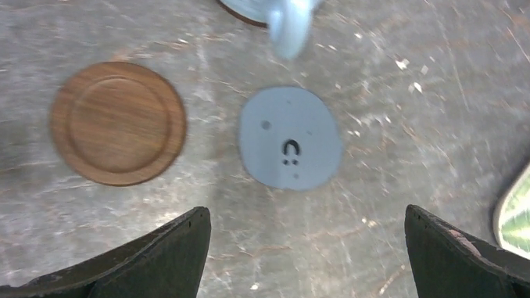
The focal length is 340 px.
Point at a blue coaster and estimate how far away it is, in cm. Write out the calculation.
Location: (289, 141)
Opposite edges: (238, 138), (340, 138)
Size in the image = 340 - 238 = 102 px
Physical size ~ 8.4 cm
Depth = focal length * physical size / size in the image = 340 * 8.4 / 102 = 28.0 cm
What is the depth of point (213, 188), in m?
0.264
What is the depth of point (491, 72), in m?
0.321
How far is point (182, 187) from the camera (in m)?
0.259
